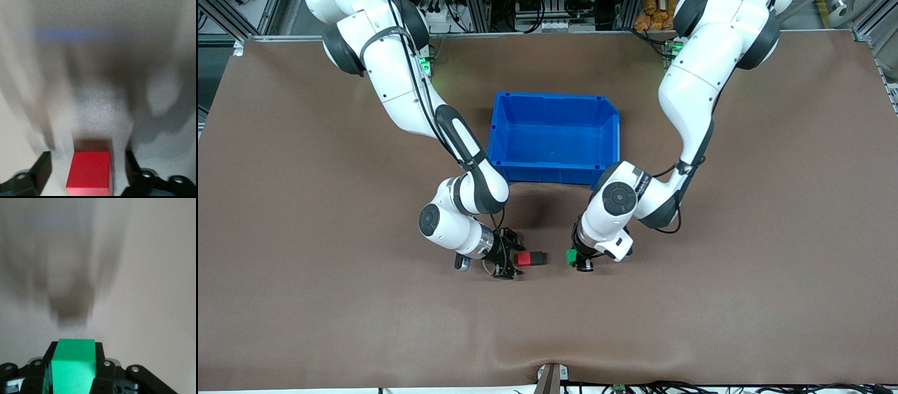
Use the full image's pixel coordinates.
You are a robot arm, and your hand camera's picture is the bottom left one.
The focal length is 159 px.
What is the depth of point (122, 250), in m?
0.163
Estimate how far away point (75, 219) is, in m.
0.149
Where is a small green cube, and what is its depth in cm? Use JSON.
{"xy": [74, 366], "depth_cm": 12.0}
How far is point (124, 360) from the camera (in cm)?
22.2
